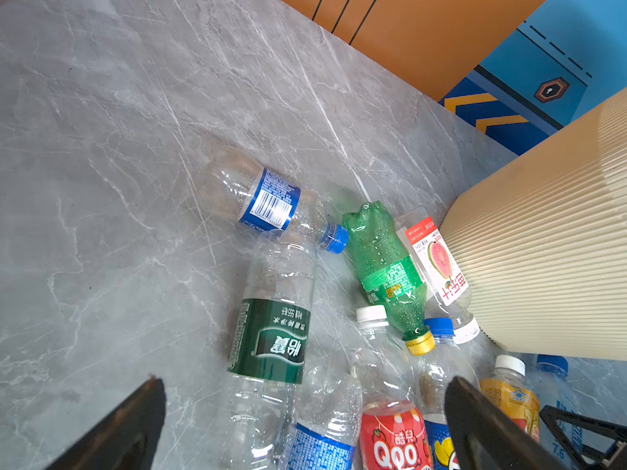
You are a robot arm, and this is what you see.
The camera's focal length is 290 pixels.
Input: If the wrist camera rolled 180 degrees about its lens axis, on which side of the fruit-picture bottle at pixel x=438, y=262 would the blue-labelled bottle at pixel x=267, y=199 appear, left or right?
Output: right
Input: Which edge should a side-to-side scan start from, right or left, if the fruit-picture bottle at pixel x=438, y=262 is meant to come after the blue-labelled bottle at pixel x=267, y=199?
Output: left
